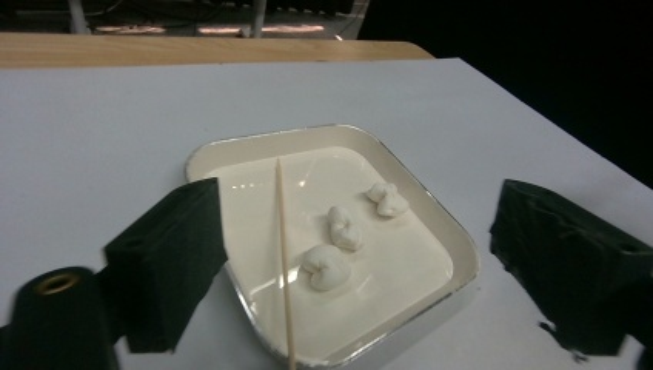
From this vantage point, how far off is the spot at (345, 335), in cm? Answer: 16.9 cm
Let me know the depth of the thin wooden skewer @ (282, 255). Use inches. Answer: 7.5 in
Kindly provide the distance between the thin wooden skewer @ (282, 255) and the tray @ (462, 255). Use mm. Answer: 117 mm
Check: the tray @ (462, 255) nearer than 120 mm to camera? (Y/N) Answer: N
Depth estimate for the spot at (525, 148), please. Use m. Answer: 0.381 m
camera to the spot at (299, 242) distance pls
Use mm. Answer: 201 mm
